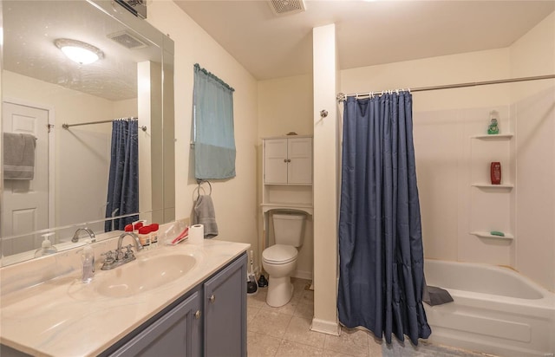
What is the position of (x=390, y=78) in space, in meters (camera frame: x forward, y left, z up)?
(2.46, -1.26, 1.11)

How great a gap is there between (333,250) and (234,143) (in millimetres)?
1409

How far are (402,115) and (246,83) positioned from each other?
1.74m

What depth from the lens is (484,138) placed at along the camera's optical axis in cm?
217

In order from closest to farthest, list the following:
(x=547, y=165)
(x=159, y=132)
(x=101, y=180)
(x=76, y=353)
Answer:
1. (x=76, y=353)
2. (x=101, y=180)
3. (x=159, y=132)
4. (x=547, y=165)

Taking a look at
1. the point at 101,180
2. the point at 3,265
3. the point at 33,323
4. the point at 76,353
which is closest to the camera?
the point at 76,353

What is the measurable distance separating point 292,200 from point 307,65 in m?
1.60

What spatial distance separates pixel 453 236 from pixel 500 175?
2.38ft

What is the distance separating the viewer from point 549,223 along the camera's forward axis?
172cm

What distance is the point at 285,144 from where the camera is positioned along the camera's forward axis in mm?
2619

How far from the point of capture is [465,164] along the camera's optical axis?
225 centimetres

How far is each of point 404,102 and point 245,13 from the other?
4.69 ft

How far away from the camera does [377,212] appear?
5.92 feet

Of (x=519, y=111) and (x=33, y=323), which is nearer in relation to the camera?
(x=33, y=323)

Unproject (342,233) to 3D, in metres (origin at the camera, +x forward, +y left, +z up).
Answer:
(1.85, -0.55, -0.46)

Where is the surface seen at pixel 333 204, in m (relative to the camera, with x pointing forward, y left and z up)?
(1.81, -0.46, -0.22)

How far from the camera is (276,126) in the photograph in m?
2.90

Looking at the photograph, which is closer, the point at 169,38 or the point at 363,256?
the point at 169,38

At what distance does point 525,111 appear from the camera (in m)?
1.95

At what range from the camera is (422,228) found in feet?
7.77

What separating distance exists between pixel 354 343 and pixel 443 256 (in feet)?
4.44

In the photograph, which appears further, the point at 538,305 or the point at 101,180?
the point at 538,305

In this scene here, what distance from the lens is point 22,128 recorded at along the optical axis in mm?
894
